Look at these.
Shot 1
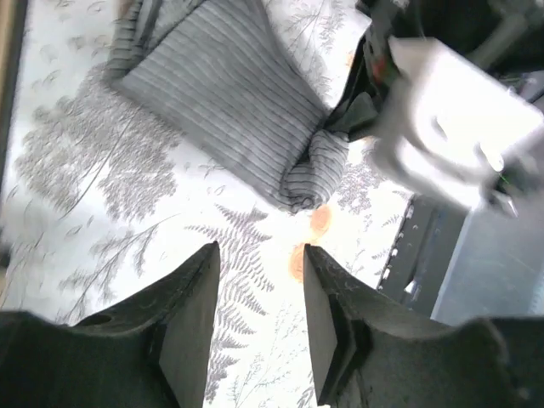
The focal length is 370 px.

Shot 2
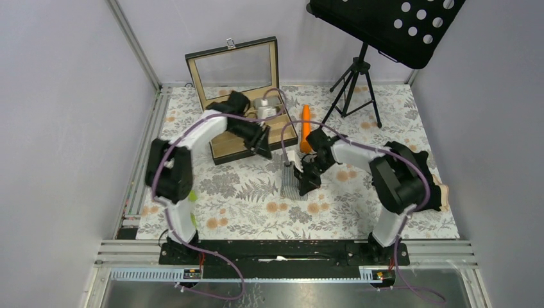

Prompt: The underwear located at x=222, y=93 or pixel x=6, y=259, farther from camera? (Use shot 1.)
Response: the underwear located at x=222, y=93

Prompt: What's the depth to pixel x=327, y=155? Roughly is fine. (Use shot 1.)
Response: 0.27 m

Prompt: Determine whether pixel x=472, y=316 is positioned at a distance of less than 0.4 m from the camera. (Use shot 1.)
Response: no

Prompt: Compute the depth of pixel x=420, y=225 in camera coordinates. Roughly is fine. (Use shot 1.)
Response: 0.42 m

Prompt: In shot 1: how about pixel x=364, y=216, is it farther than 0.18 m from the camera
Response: yes

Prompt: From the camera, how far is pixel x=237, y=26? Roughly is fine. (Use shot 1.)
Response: 0.26 m

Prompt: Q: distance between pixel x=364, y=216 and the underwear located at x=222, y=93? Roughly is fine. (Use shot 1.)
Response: 0.19 m

